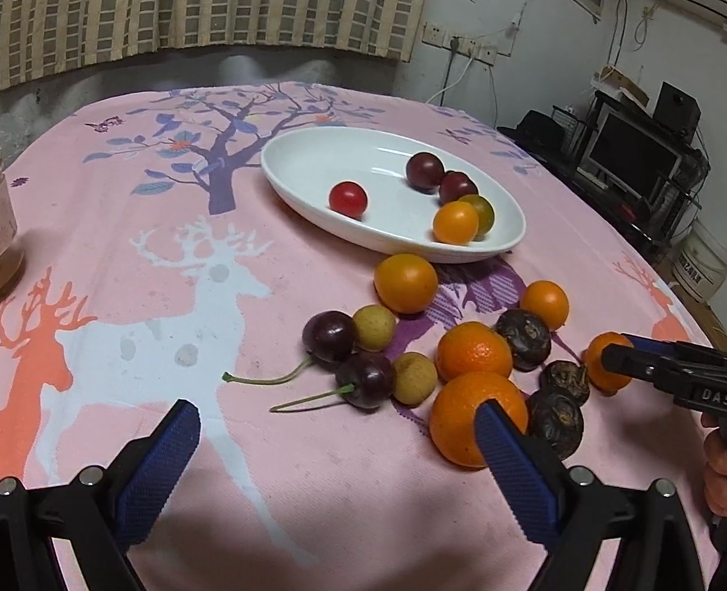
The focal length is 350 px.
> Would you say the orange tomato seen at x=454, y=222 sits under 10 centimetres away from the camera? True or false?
false
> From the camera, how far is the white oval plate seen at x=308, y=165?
33.4 centimetres
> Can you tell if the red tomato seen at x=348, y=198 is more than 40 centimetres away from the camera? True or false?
false
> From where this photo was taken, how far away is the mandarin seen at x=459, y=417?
13.3 centimetres
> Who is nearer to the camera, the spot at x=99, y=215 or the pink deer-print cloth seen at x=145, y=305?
the pink deer-print cloth seen at x=145, y=305
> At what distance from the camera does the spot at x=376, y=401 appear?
15.3 centimetres
